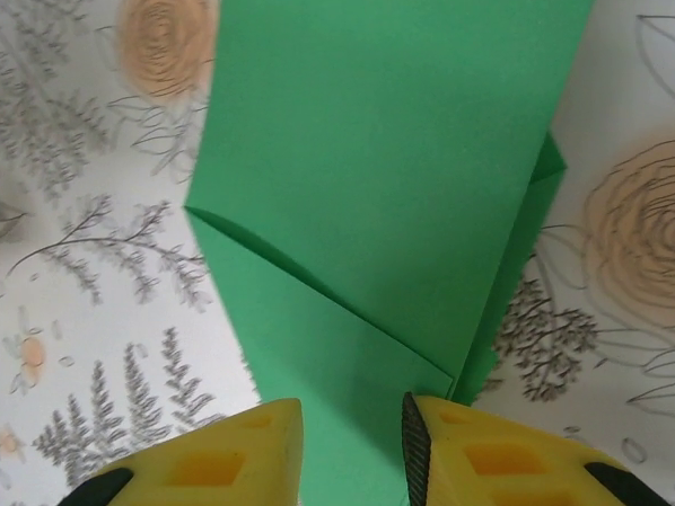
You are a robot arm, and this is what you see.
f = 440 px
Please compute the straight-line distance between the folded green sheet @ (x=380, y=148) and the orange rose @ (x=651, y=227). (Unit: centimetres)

5.8

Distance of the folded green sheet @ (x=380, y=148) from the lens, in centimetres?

9.6

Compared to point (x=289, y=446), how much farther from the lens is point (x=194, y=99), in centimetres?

5.7

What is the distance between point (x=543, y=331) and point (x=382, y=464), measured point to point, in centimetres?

5.0

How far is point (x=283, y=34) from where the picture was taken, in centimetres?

10.7

